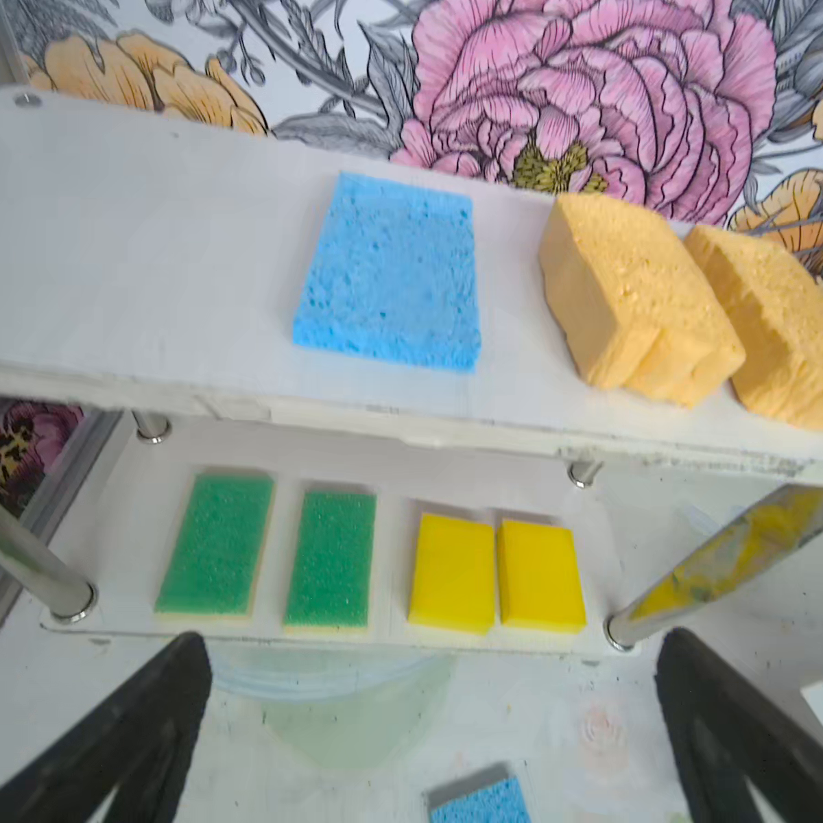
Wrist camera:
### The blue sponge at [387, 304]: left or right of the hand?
left

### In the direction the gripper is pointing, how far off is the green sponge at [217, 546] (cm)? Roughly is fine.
23 centimeters

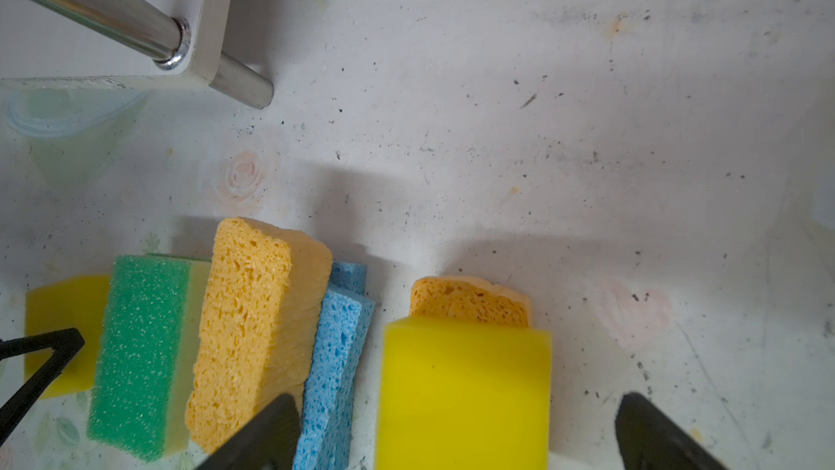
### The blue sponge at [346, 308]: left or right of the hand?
left

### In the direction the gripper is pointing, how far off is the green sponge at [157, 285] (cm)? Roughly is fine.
12 centimeters

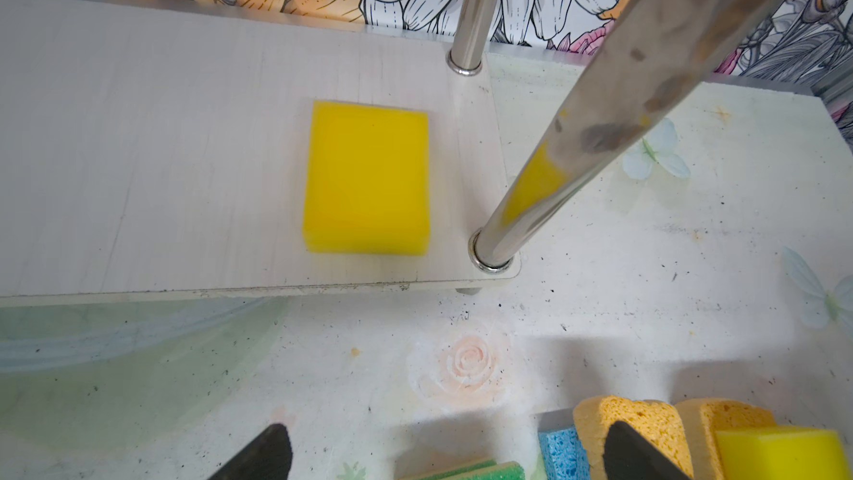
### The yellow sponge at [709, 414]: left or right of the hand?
right

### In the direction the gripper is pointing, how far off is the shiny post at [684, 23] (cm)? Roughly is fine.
3 centimeters

